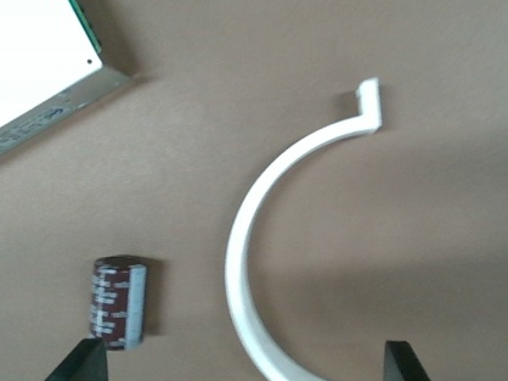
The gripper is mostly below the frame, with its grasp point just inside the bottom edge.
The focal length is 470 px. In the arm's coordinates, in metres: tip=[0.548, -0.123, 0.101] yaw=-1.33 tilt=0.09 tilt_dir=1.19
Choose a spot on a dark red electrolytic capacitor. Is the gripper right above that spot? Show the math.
Dark red electrolytic capacitor: pixel (120, 302)
Where the gripper would land: (271, 288)
Offset right in the picture ≈ -0.079 m
Offset up in the picture ≈ -0.001 m
Picture right, in the arm's axes = (cos(yaw), sin(yaw)) = (cos(-1.33), sin(-1.33)) = (0.238, -0.971)
Picture up, in the arm's axes = (-sin(yaw), cos(yaw)) = (0.971, 0.238)
Move = offset right * picture right + offset up * picture up = -0.079 * (0.238, -0.971) + (-0.001) * (0.971, 0.238) = (-0.020, 0.076) m
Target = tip + move = (0.548, -0.123) + (-0.020, 0.076) = (0.528, -0.047) m
Distance to move = sqrt((-0.020)^2 + 0.076^2) = 0.079 m
Lined up (within 0.02 m)? 0.079 >= 0.02, so no
